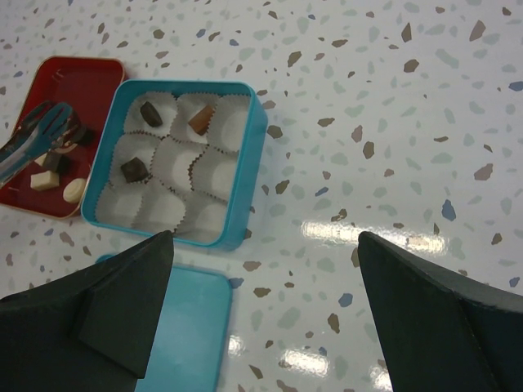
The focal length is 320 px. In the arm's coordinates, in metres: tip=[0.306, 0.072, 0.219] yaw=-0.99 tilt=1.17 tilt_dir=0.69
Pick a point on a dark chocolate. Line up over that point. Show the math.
Dark chocolate: pixel (149, 113)
Going straight down, the gripper lands at: (317, 270)
Gap right in the image ≈ -0.206 m
Gap up in the image ≈ 0.203 m
Image right, in the arm's axes = (cos(yaw), sin(yaw)) = (cos(-0.99), sin(-0.99)) = (0.549, -0.836)
Image up, in the arm's axes = (-sin(yaw), cos(yaw)) = (0.836, 0.549)
Move = gap right × image right + gap up × image up = -0.206 × (0.549, -0.836) + 0.203 × (0.836, 0.549) = (0.057, 0.284) m
Goal = tip + move = (0.306, 0.072) + (0.057, 0.284) = (0.363, 0.356) m
Length of the move = √(0.057² + 0.284²) = 0.290 m
Lined up to begin with (within 0.02 m)? 0.290 ≥ 0.02, so no
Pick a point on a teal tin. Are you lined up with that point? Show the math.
Teal tin: pixel (231, 237)
Going straight down, the gripper lands at: (317, 270)
Gap right in the image ≈ -0.083 m
Gap up in the image ≈ 0.033 m
Image right, in the arm's axes = (cos(yaw), sin(yaw)) = (cos(-0.99), sin(-0.99)) = (0.549, -0.836)
Image up, in the arm's axes = (-sin(yaw), cos(yaw)) = (0.836, 0.549)
Move = gap right × image right + gap up × image up = -0.083 × (0.549, -0.836) + 0.033 × (0.836, 0.549) = (-0.018, 0.088) m
Goal = tip + move = (0.306, 0.072) + (-0.018, 0.088) = (0.288, 0.160) m
Length of the move = √((-0.018)² + 0.088²) = 0.090 m
Lined up (within 0.02 m)? 0.090 ≥ 0.02, so no
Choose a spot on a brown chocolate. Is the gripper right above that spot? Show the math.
Brown chocolate: pixel (198, 122)
Going straight down, the gripper lands at: (317, 270)
Gap right in the image ≈ -0.136 m
Gap up in the image ≈ 0.181 m
Image right, in the arm's axes = (cos(yaw), sin(yaw)) = (cos(-0.99), sin(-0.99)) = (0.549, -0.836)
Image up, in the arm's axes = (-sin(yaw), cos(yaw)) = (0.836, 0.549)
Move = gap right × image right + gap up × image up = -0.136 × (0.549, -0.836) + 0.181 × (0.836, 0.549) = (0.077, 0.213) m
Goal = tip + move = (0.306, 0.072) + (0.077, 0.213) = (0.383, 0.285) m
Length of the move = √(0.077² + 0.213²) = 0.226 m
Lined up (within 0.02 m)? 0.226 ≥ 0.02, so no
